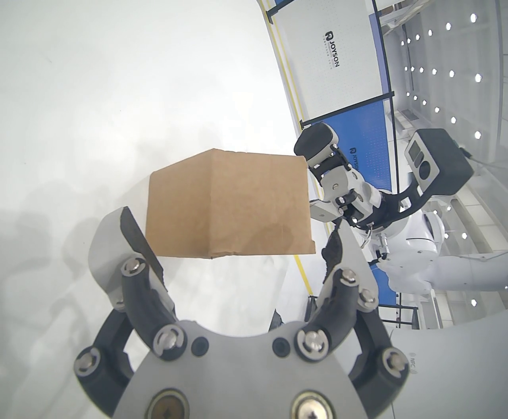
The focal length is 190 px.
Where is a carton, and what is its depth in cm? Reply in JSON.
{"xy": [225, 197], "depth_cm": 13.7}
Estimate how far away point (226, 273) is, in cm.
27.3
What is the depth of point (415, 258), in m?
0.28
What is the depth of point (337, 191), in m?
0.24
